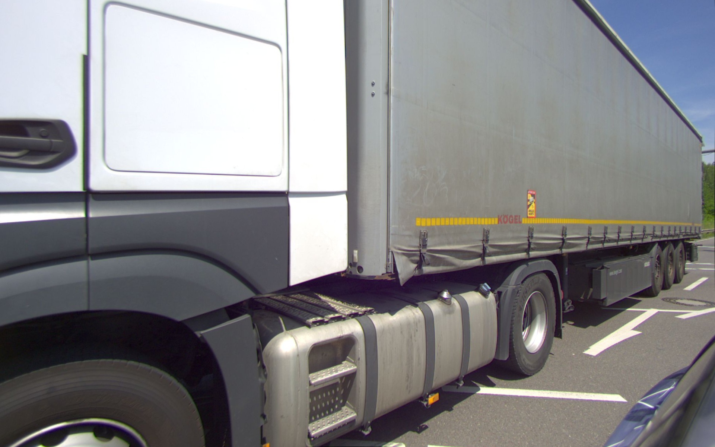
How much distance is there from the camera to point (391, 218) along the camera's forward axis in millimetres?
2066

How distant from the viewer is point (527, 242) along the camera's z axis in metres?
3.43

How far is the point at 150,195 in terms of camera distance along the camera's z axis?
1405 millimetres

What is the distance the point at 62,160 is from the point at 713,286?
11916 millimetres

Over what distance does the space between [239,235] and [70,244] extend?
57 cm

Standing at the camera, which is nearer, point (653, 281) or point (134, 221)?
point (134, 221)

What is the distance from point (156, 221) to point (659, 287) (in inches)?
365

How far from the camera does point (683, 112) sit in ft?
27.6

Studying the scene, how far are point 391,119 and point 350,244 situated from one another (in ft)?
2.94

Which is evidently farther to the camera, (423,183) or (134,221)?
(423,183)

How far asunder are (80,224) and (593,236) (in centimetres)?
511

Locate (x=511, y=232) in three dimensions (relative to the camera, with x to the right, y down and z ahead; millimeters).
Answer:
(1369, 115, 3179)

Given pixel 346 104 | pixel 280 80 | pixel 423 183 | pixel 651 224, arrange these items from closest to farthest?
1. pixel 280 80
2. pixel 346 104
3. pixel 423 183
4. pixel 651 224

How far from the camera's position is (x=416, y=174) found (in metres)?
2.27

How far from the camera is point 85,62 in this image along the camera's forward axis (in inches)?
49.6

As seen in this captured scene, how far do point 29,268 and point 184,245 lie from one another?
468mm

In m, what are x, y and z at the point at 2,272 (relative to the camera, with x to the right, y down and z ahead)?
(-1.05, 0.15, 1.11)

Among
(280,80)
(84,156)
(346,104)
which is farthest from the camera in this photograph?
(346,104)

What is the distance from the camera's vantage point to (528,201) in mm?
3397

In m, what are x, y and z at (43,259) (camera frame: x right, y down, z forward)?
(-0.98, 0.12, 1.17)

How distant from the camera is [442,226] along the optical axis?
2712mm

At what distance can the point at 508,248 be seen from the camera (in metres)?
3.16

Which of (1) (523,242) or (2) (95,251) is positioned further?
(1) (523,242)
